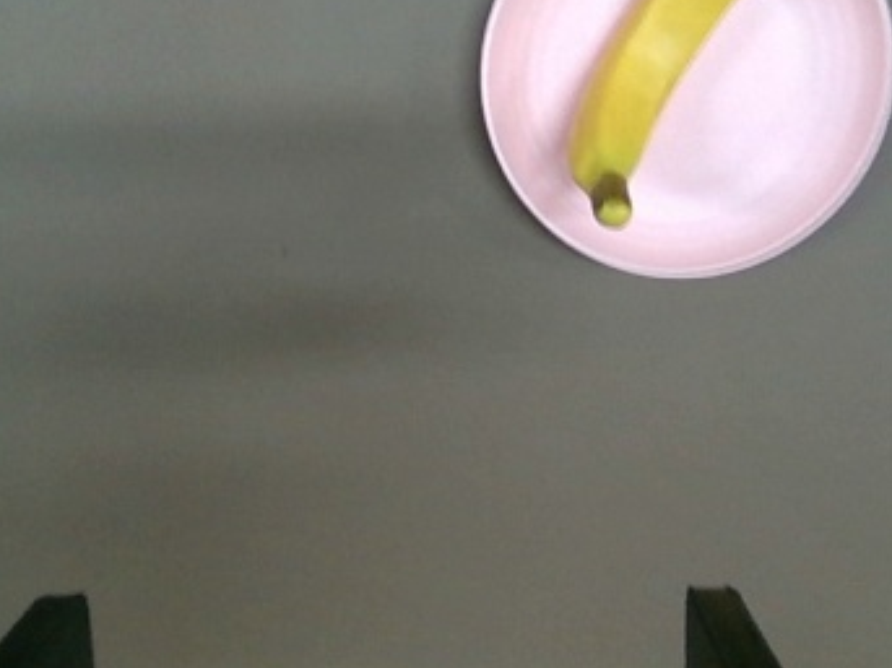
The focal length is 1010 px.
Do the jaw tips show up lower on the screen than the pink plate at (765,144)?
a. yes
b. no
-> a.
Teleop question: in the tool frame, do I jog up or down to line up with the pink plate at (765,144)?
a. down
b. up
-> b.
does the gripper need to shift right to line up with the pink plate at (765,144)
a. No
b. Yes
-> b.
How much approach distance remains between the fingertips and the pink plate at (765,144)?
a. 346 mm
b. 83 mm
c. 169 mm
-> a.
